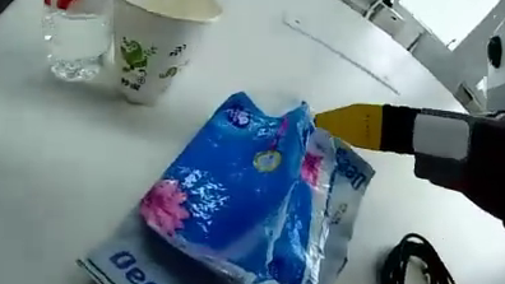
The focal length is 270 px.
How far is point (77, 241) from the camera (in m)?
0.12
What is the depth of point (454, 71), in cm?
125.5
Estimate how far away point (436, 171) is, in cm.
12.3
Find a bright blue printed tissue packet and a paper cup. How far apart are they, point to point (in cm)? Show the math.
Bright blue printed tissue packet: pixel (239, 203), depth ~ 14.2 cm
Paper cup: pixel (162, 18), depth ~ 12.3 cm
Offset across the image ~ 10.9 cm
Depth offset = 14.2 - 12.3 = 1.9 cm
Total distance = sqrt(offset across the image**2 + depth offset**2) = sqrt(10.9**2 + 1.9**2) = 11.1 cm
